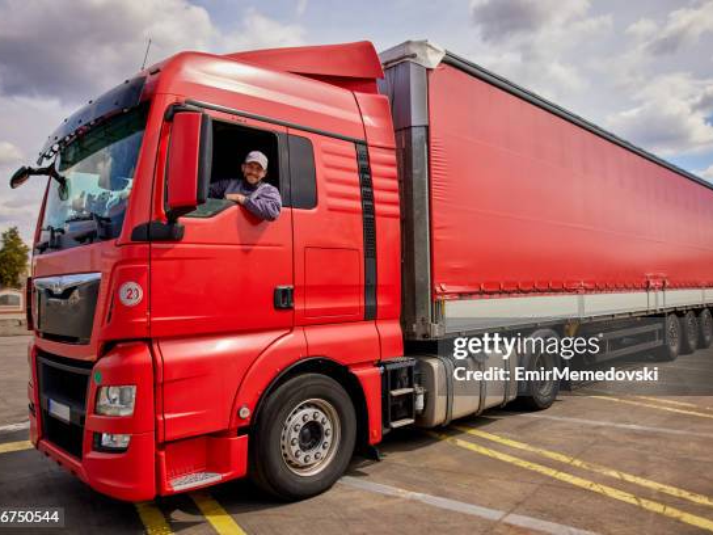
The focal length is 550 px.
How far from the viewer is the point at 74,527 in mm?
3569

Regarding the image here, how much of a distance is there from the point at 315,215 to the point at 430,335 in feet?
5.17

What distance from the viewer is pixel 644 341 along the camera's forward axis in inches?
373

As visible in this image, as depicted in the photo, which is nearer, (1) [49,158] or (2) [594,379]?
(1) [49,158]

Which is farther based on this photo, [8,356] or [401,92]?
[8,356]

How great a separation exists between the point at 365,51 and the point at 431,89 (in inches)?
28.1

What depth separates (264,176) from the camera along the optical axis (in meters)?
3.88

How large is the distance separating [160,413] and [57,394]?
113cm

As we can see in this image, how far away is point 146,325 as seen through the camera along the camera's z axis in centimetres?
323

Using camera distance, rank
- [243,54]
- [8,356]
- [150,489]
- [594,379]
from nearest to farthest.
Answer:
[150,489] < [243,54] < [594,379] < [8,356]

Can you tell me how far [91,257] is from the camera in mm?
3500

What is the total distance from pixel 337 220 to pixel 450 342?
5.91 feet

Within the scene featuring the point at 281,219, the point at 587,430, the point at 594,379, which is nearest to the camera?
the point at 281,219

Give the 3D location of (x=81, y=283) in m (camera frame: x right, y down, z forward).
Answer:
(-1.76, 0.10, 3.52)

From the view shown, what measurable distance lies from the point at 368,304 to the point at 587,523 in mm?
2153

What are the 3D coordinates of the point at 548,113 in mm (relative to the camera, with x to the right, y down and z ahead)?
(2388, -1915, 6738)

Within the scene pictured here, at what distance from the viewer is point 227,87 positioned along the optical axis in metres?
3.75

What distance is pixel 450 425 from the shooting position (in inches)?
236

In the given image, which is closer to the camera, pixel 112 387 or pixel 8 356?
pixel 112 387

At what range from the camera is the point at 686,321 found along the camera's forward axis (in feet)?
36.5

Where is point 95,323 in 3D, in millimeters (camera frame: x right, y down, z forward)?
(-1599, 341, 3362)

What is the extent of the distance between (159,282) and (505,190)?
3.92m

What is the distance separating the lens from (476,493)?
3997mm
